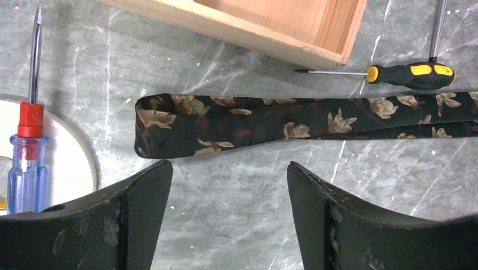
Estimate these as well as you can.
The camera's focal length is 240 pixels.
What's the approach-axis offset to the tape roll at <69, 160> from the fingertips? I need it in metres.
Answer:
approx. 0.02 m
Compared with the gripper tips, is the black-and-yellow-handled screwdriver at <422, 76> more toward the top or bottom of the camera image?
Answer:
top
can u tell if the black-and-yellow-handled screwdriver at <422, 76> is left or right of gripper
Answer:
right
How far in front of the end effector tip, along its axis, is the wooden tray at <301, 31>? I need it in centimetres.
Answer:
approx. 12 cm
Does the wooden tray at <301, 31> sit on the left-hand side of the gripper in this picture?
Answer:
nope
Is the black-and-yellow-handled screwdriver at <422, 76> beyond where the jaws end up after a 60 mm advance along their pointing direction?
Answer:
yep
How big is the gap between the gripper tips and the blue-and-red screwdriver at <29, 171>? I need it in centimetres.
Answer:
approx. 13 cm
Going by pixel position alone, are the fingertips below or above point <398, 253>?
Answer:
above
